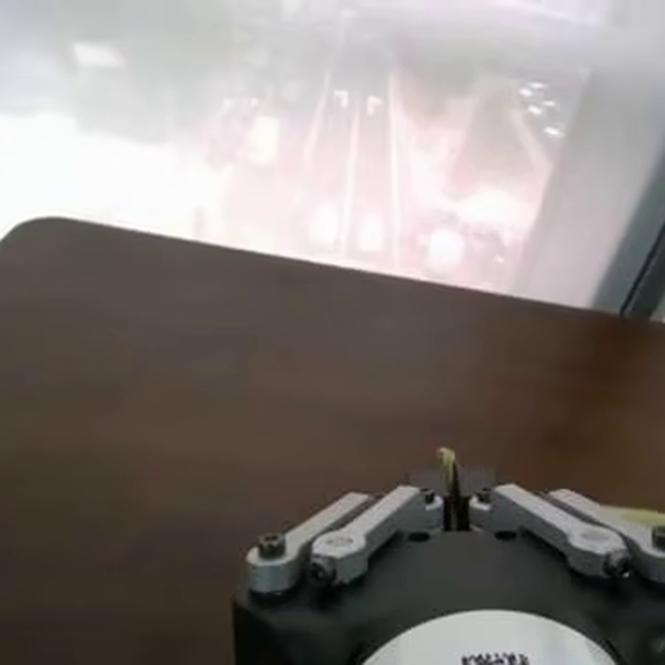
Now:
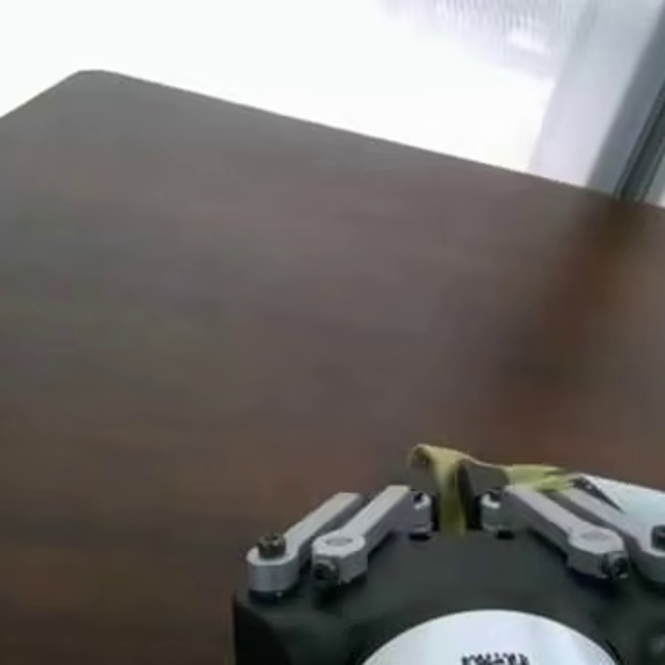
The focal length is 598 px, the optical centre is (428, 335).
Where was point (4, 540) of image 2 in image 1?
out of view
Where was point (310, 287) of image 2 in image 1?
[247, 453]
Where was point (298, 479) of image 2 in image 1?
out of view
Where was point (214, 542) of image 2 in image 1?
out of view
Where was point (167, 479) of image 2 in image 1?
out of view
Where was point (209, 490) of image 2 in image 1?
out of view
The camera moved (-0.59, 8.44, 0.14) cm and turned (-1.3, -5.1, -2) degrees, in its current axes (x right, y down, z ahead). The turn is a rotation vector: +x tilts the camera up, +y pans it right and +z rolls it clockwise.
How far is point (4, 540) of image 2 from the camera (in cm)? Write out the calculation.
Same point in image 1: out of view, so can't triangulate
Estimated depth ≈ 19.8 cm
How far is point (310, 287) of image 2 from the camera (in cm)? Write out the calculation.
Same point in image 1: (247, 453)
Lens distortion: small
Corrected for the turn = (247, 453) rotated by (1.3, 5.1, 2) degrees = (301, 431)
Disparity in y = 431 − 287 = 144 px
Pixels from centre = 431 − 335 = 96 px
Depth = (focal length × move down − pixels from centre × move ahead) / disparity = (598 × 8.44 − 96 × 0.14) / 144 = (5047.12 − 13.44) / 144 = 5033.68 / 144 = 35.0 cm
